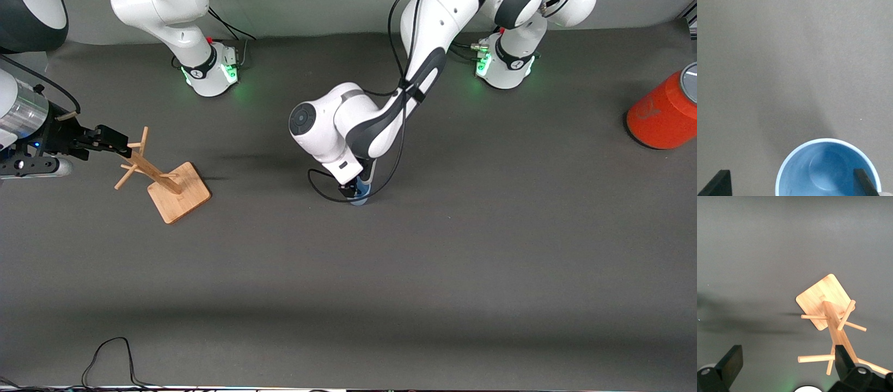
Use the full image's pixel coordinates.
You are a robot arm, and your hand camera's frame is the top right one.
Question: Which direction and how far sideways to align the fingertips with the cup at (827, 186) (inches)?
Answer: 1.4in right

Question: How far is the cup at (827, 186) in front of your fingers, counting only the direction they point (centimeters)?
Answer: approximately 8.0cm

